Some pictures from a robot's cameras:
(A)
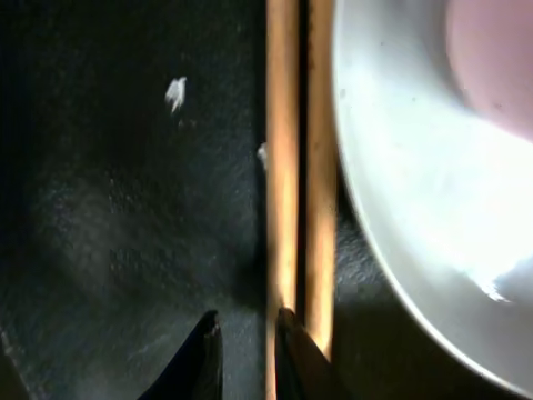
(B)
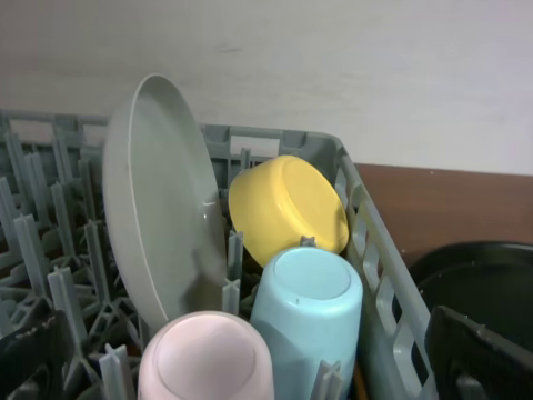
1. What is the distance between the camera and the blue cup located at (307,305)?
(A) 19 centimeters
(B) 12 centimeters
A
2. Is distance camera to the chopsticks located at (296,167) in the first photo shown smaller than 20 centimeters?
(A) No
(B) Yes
B
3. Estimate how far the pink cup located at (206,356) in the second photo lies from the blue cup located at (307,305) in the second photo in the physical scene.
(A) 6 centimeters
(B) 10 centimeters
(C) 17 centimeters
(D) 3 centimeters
A
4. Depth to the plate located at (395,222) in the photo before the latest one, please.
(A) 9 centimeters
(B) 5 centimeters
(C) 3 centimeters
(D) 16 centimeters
A
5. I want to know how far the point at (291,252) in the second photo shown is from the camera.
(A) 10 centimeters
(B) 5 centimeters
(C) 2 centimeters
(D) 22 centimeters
D
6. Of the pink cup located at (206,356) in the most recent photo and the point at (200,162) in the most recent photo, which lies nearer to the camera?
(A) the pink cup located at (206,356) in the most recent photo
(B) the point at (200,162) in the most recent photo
A
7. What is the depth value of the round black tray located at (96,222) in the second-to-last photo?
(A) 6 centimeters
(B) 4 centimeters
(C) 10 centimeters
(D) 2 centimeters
C
